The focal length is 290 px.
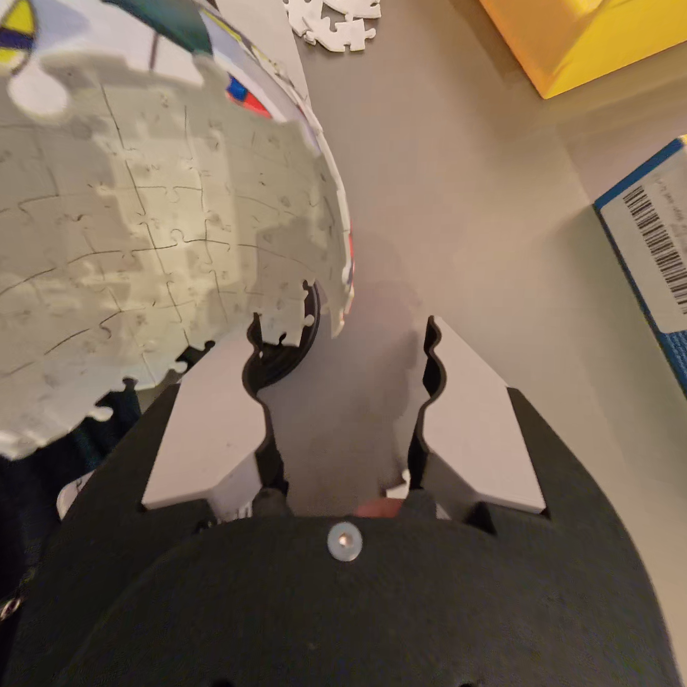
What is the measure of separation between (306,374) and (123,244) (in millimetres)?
99

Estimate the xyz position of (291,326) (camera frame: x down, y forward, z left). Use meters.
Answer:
(-0.008, 0.138, 0.025)

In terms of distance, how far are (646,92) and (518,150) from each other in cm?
9.1

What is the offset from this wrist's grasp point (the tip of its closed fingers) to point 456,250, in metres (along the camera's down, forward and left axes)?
(-0.040, 0.017, -0.066)

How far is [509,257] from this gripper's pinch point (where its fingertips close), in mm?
104

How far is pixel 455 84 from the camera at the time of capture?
18.6cm

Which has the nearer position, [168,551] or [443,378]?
[168,551]

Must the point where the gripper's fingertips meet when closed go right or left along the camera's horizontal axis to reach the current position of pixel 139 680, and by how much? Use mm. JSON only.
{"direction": "left", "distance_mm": 26}

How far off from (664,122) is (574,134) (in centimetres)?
5.5

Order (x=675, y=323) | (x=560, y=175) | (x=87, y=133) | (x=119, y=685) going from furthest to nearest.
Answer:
(x=560, y=175) > (x=675, y=323) > (x=87, y=133) > (x=119, y=685)

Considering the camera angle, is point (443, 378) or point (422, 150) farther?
point (422, 150)

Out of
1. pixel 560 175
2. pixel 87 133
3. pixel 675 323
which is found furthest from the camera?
pixel 560 175

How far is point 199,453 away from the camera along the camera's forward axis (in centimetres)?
6.8

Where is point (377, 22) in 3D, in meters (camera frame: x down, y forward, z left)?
(-0.217, 0.195, -0.023)

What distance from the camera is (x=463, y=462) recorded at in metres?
0.067

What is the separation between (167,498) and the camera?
59mm

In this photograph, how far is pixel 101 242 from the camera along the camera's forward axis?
10.7cm

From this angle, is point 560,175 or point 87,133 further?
point 560,175

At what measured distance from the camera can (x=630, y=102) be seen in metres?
0.181

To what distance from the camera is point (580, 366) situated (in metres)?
0.158

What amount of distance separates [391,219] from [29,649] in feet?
0.631

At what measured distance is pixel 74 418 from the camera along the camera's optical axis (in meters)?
0.098

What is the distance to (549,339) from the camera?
16.1 cm

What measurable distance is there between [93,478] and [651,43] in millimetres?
330

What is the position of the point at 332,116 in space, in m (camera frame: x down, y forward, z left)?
(-0.146, 0.185, 0.007)

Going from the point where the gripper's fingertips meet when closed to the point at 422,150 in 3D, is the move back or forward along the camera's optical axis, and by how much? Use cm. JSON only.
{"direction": "forward", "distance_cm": 2.7}

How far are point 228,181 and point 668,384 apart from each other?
237mm
